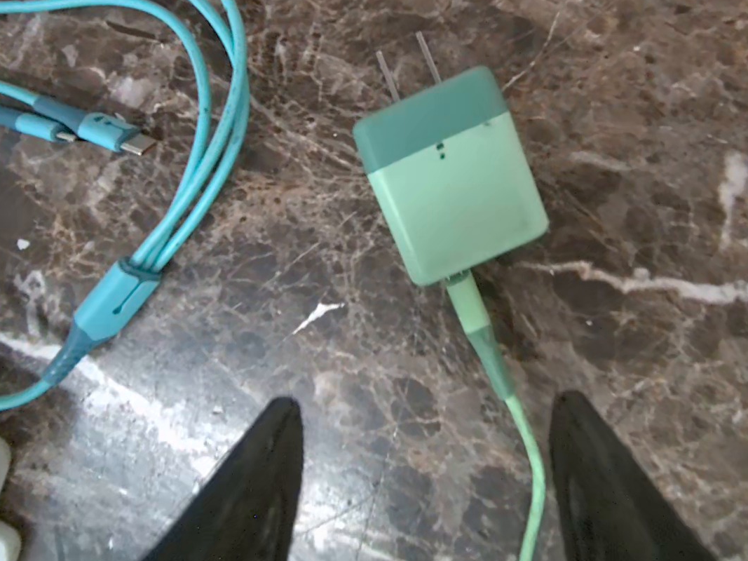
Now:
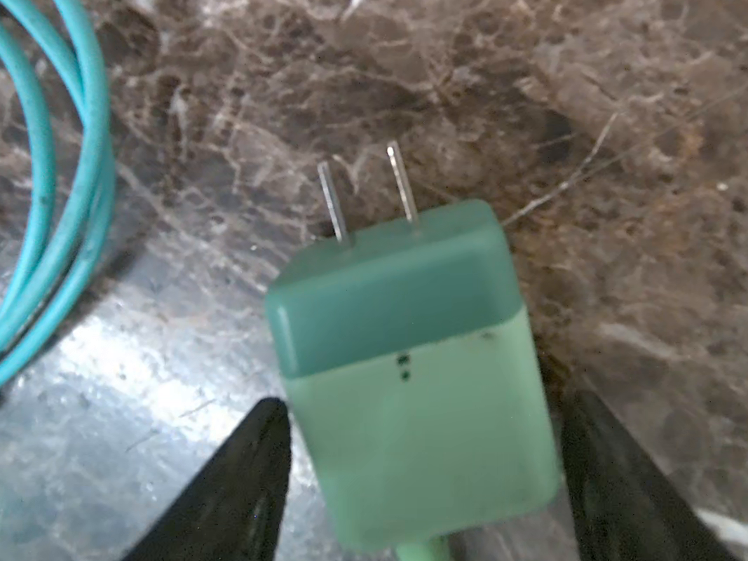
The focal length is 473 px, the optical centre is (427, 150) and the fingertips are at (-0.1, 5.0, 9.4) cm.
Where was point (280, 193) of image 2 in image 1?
[349, 96]
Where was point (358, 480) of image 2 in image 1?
[420, 227]
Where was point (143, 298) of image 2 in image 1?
[265, 180]
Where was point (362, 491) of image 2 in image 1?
[423, 233]
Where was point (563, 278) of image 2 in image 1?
[541, 125]
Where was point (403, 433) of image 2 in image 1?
[444, 192]
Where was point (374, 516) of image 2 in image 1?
[432, 250]
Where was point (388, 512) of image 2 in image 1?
[441, 246]
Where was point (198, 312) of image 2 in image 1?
[302, 184]
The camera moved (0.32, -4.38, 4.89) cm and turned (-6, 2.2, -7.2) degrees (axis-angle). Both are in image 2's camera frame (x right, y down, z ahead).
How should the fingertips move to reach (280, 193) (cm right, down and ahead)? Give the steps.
Match in image 1: (349, 96)
Lens distortion: small
Without the rotation = (349, 96) rotated by (6, -2.2, 7.2) degrees = (339, 34)
Shift in y = 34 - 193 = -159 px
Pixels from centre = 34 - 150 = -116 px
Depth = (focal length · move down - pixels from centre · move ahead) / shift = (473 · (-4.38) - (-116) · 4.89) / (-159) = (-2071.74 - (-567.24)) / (-159) = -1504.5 / (-159) = 9.5 cm
Right of the camera = (x - centre x) · depth / focal length = (280 - 427) · 9.5 / 473 = -3.0 cm
Down from the camera = (y - centre y) · depth / focal length = (193 - 150) · 9.5 / 473 = 0.9 cm
Offset = (right, down, depth) - fingertips = (-3.0, 0.9, 9.5) - (-0.1, 5.0, 9.4) = (-2.9, -4.1, 0.1) cm
Is that point where the fingertips would close? no
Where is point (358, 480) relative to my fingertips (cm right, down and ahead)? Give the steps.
Match in image 1: (420, 227)
Lens distortion: small
Without the rotation = (420, 227) rotated by (6, -2.2, 7.2) degrees = (396, 174)
Shift in y = 174 - 480 = -306 px
Pixels from centre = 174 - 150 = 24 px
Depth = (focal length · move down - pixels from centre · move ahead) / shift = (473 · (-4.38) - 24 · 4.89) / (-306) = (-2071.74 - 117.36) / (-306) = -2189.1 / (-306) = 7.2 cm
Right of the camera ≈ -1.0 cm
Down from the camera ≈ 4.7 cm
Offset = (right, down, depth) - fingertips = (-1.0, 4.7, 7.2) - (-0.1, 5.0, 9.4) = (-0.9, -0.3, -2.2) cm
Is that point where the fingertips would close? maybe
